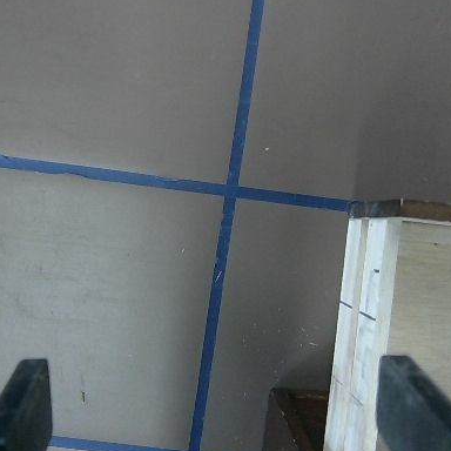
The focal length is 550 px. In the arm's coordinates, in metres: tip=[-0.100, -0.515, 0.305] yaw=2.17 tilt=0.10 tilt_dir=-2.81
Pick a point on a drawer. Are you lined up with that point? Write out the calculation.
Drawer: pixel (448, 338)
Going straight down, the gripper lands at: (187, 238)
Error right in the image ≈ 0.156 m
Error up in the image ≈ -0.047 m
Image right, in the arm's axes = (cos(yaw), sin(yaw)) = (cos(2.17), sin(2.17)) = (-0.564, 0.826)
Image up, in the arm's axes = (-sin(yaw), cos(yaw)) = (-0.826, -0.564)
Move = error right × image right + error up × image up = 0.156 × (-0.564, 0.826) + (-0.047) × (-0.826, -0.564) = (-0.049, 0.155) m
New position = tip + move = (-0.100, -0.515) + (-0.049, 0.155) = (-0.149, -0.360) m
Length of the move = √((-0.049)² + 0.155²) = 0.163 m
Lined up (within 0.02 m)? 0.163 ≥ 0.02, so no
